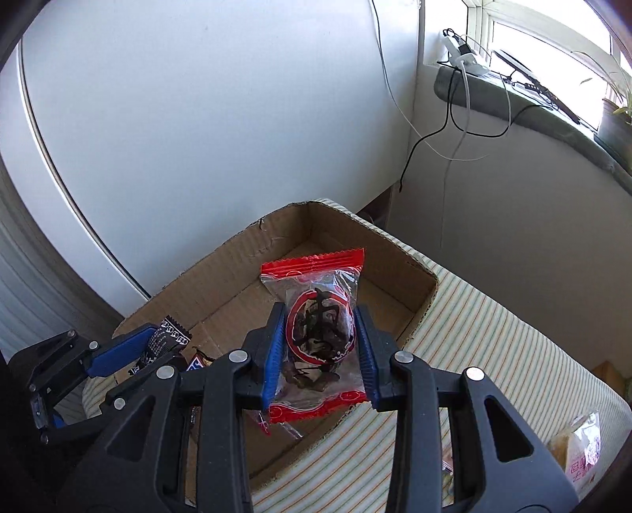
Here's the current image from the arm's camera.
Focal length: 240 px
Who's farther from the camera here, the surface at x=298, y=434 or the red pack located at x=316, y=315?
the surface at x=298, y=434
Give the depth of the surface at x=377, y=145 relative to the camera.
43.4 cm
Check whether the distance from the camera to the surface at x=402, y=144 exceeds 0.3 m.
yes
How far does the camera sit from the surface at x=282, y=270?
11.7 cm
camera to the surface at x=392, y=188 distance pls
60.7 cm
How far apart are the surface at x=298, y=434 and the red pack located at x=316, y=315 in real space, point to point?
13.2 cm
